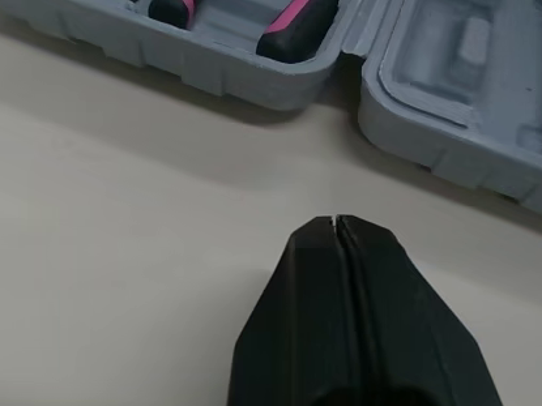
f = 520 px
Input: Is point 310,21 more remote from the camera than point 519,312? Answer yes or no.
Output: Yes.
Input: Is point 472,357 more remote from the camera than point 54,118? Answer yes or no.
Output: No.
Input: Is point 120,25 more remote from the camera than point 510,101? Answer yes or no.
Output: No.
